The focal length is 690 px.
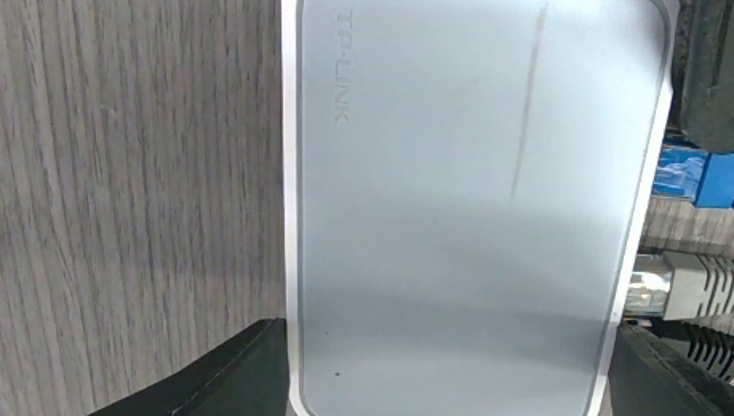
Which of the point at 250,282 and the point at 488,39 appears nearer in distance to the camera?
the point at 488,39

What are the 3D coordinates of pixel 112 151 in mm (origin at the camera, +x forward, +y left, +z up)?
(159, 54, 12)

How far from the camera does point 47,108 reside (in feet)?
0.512

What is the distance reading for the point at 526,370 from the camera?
0.144 metres

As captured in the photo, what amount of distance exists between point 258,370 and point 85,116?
0.231 ft

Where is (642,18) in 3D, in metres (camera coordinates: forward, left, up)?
(0.114, -0.047, 0.032)

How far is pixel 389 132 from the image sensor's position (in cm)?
12.7

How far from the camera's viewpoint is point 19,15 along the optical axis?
14.8cm

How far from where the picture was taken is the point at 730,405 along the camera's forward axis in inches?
3.40

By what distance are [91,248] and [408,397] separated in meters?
0.081

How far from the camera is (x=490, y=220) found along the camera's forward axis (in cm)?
13.1

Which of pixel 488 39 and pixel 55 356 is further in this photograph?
pixel 55 356

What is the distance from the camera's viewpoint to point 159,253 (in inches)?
6.61

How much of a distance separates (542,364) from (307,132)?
0.068 metres

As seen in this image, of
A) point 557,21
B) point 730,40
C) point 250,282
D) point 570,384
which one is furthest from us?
point 250,282

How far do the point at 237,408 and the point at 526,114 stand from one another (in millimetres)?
70

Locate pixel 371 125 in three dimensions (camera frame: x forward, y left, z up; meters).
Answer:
(0.127, -0.001, 0.015)

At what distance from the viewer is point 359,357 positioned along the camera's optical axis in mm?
147

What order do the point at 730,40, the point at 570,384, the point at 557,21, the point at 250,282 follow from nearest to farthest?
the point at 730,40 < the point at 557,21 < the point at 570,384 < the point at 250,282

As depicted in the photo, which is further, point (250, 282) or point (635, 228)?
point (250, 282)

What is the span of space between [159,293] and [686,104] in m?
0.126

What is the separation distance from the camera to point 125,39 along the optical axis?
148 mm

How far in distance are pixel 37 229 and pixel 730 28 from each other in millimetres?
150
